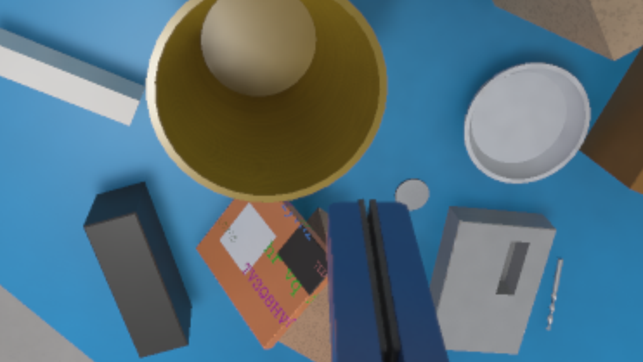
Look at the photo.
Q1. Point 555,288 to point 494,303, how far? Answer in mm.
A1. 47 millimetres

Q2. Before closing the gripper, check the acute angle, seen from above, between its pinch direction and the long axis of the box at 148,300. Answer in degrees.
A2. 75°

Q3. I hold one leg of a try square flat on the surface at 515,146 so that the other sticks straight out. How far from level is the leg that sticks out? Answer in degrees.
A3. 90°

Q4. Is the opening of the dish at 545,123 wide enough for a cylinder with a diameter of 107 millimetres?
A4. no

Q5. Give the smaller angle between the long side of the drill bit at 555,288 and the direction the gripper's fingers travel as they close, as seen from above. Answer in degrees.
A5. 90°

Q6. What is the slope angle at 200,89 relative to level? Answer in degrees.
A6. 81°

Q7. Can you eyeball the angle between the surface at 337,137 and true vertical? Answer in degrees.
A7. 9°

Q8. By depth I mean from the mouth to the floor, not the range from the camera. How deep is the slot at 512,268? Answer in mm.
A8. 14 millimetres

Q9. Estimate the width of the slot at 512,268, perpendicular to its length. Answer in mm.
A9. 11 millimetres

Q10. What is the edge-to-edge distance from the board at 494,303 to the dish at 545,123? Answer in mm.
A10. 24 millimetres

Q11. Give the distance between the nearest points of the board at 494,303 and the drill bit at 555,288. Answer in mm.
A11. 17 millimetres

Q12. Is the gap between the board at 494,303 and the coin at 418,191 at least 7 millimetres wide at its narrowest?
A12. yes

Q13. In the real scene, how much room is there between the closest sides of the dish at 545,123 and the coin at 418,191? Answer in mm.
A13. 30 millimetres

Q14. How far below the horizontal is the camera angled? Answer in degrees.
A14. 64°

